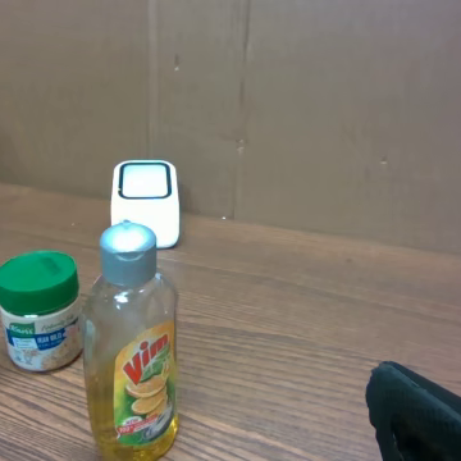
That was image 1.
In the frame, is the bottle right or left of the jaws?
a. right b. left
b
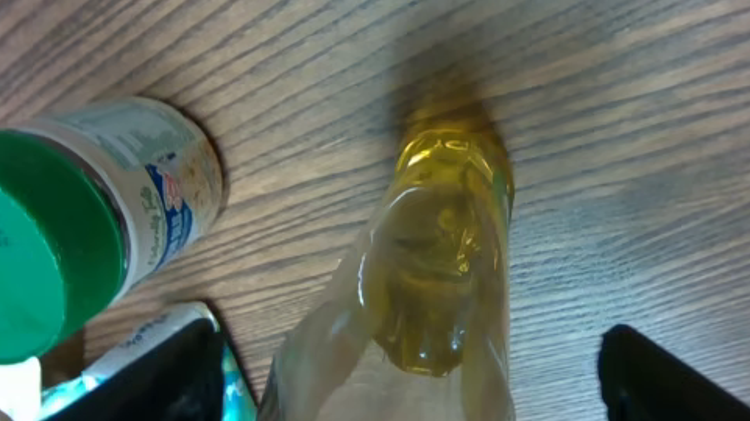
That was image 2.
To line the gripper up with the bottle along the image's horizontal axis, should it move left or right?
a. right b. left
b
